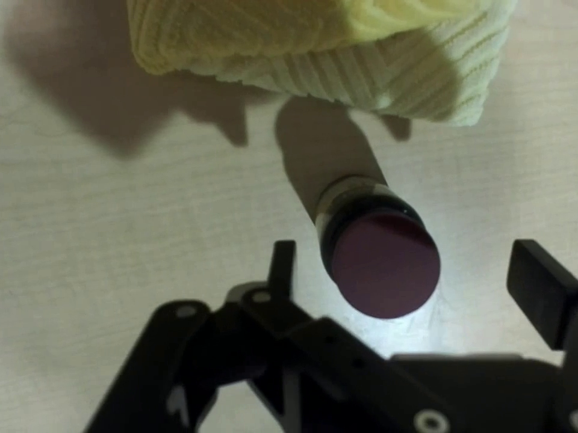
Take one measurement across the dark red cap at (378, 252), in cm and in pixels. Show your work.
Real size: about 4.2 cm
Opposite edges: (358, 218), (413, 310)
Size in the image = sqrt((413 - 358)^2 + (310 - 218)^2) = 107 px
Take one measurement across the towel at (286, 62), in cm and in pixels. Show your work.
Real size: about 16.8 cm
Opposite edges: (138, 62), (498, 62)
Size in the image = 498 - 138 = 360 px
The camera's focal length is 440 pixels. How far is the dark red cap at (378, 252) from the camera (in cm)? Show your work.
Depth = focal length * real size / size in the image = 440 * 4.2 / 107 = 17.3 cm
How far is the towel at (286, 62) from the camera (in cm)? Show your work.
Depth = focal length * real size / size in the image = 440 * 16.8 / 360 = 20.5 cm
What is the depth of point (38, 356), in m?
0.261
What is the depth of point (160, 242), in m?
0.250
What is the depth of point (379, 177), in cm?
24.9
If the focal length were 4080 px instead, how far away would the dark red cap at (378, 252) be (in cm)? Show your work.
Depth = focal length * real size / size in the image = 4080 * 4.2 / 107 = 160.1 cm
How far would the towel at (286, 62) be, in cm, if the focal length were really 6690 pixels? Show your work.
Depth = focal length * real size / size in the image = 6690 * 16.8 / 360 = 312.2 cm
